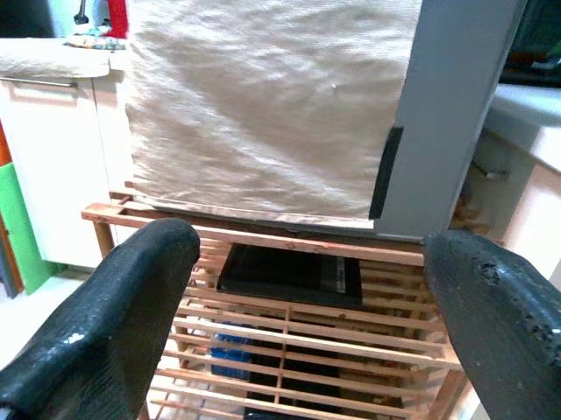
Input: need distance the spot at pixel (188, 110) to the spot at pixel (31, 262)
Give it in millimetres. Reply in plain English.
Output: A string stretched from the spot at pixel (188, 110) to the spot at pixel (31, 262) would measure 1069 mm.
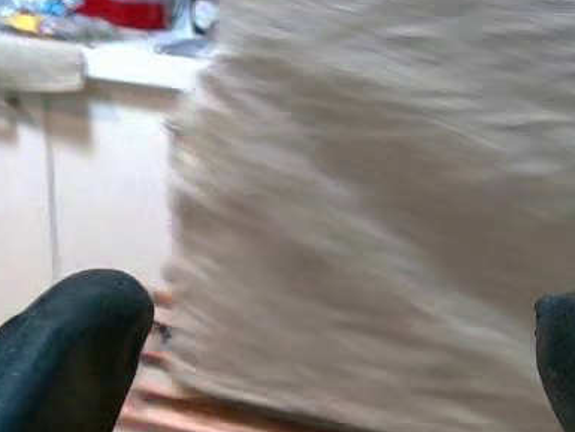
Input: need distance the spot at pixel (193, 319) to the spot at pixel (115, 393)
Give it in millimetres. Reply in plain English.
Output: A string stretched from the spot at pixel (193, 319) to the spot at pixel (115, 393) would measure 306 mm.
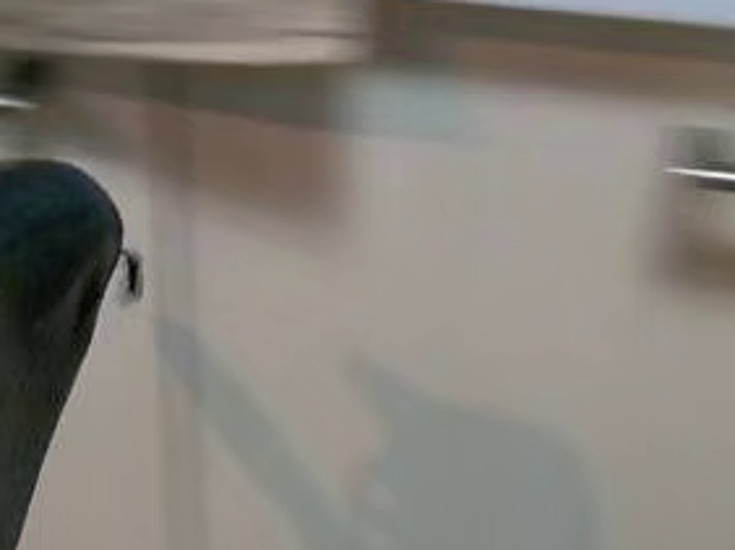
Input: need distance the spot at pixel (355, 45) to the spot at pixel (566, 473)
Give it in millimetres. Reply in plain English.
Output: A string stretched from the spot at pixel (355, 45) to the spot at pixel (566, 473) would measure 223 mm.
